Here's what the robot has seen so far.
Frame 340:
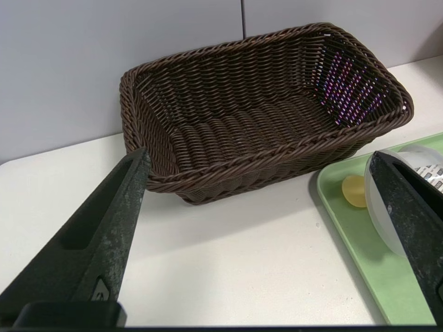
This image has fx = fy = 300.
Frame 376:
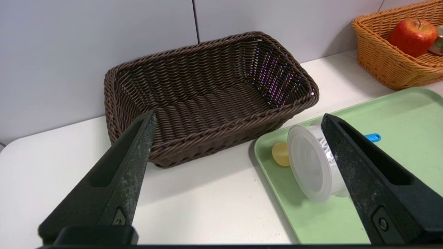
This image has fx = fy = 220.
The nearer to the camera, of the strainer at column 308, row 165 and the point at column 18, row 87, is the strainer at column 308, row 165.
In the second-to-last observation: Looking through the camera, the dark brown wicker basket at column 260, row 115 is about 43.8 centimeters away.
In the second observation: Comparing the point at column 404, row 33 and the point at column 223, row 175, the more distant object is the point at column 404, row 33.
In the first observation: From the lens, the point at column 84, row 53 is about 36.4 centimeters away.
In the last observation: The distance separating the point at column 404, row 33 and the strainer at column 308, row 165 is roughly 39.6 centimeters.
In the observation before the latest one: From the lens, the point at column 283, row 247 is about 32.2 centimeters away.
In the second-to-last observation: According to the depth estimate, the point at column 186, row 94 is 41.6 centimeters from the camera.
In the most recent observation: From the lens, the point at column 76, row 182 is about 36.1 centimeters away.
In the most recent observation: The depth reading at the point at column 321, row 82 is 47.8 centimeters.
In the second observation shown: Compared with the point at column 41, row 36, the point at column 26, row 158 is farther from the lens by 8.4 centimeters.
